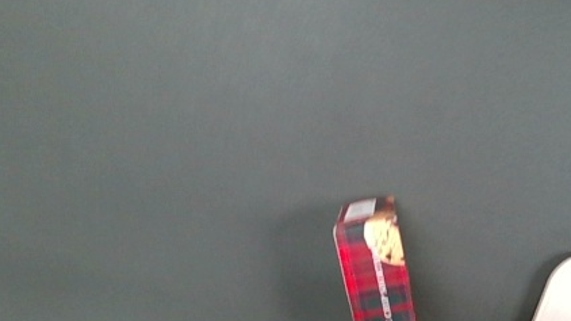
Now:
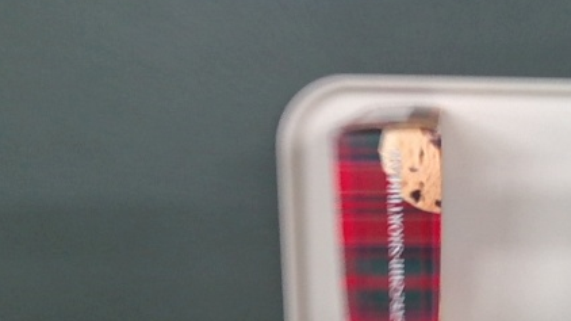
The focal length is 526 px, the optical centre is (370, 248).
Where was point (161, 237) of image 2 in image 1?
[449, 318]
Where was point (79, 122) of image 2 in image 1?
[429, 241]
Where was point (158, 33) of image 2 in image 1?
[498, 208]
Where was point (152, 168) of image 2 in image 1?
[461, 278]
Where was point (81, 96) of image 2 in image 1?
[438, 228]
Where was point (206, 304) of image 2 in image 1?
out of view
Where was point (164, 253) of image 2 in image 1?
out of view
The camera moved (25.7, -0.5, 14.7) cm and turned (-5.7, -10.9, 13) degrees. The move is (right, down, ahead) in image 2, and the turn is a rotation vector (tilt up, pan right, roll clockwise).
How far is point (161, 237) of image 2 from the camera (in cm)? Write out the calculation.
Match in image 1: (449, 318)
Lens distortion: small
With the camera's turn undone = (449, 318) rotated by (5.7, 10.9, -13) degrees = (563, 236)
Parallax in x = 563 - 161 = 402 px
Pixels from centre = 563 - 370 = 193 px
Depth = (focal length * move right - pixels from centre * move ahead) / parallax = (526 * 25.7 - 193 * 14.7) / 402 = (13518.2 - 2837.1) / 402 = 10681.1 / 402 = 26.6 cm
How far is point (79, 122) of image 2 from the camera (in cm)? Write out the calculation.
Match in image 1: (429, 241)
Lens distortion: small
With the camera's turn undone = (429, 241) rotated by (5.7, 10.9, -13) degrees = (524, 162)
Parallax in x = 524 - 79 = 445 px
Pixels from centre = 524 - 370 = 154 px
Depth = (focal length * move right - pixels from centre * move ahead) / parallax = (526 * 25.7 - 154 * 14.7) / 445 = (13518.2 - 2263.8) / 445 = 11254.4 / 445 = 25.3 cm
